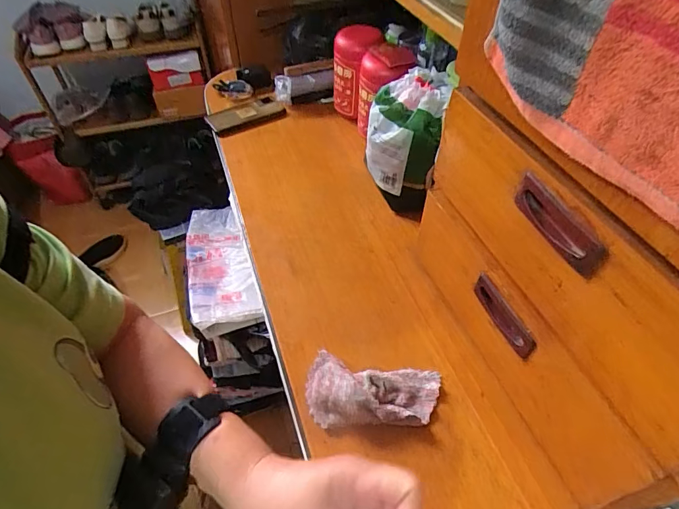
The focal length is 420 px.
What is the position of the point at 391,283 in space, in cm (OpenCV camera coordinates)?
(8.0, 4.4, 64.5)

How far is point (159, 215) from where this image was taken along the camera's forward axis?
1311 mm

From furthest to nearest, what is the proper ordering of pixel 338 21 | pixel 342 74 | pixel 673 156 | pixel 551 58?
pixel 338 21, pixel 342 74, pixel 551 58, pixel 673 156

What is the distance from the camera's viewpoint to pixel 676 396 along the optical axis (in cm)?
28.5

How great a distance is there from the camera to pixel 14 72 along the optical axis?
1.628 meters

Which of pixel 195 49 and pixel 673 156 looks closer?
pixel 673 156

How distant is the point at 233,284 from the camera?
1042 mm

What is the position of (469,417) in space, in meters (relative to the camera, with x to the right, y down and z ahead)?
(0.157, 0.198, 0.504)

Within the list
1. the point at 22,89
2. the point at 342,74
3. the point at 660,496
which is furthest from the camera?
the point at 22,89

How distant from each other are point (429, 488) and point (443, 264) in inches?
10.92

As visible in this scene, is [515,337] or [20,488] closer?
[20,488]

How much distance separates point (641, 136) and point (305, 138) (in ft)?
2.532

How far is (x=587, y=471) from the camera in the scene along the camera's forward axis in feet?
1.283

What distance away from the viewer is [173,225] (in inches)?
50.89

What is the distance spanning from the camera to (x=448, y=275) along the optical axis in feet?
1.871

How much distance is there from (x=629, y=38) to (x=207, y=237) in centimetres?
111.7

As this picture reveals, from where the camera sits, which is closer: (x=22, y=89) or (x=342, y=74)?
(x=342, y=74)

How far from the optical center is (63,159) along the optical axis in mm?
2002

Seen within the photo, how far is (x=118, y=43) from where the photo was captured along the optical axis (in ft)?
5.750

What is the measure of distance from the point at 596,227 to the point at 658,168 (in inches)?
3.22

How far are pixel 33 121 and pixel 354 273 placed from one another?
201.7 cm

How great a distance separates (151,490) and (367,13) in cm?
91.4

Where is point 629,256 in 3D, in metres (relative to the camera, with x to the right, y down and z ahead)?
(0.207, 0.002, 0.297)
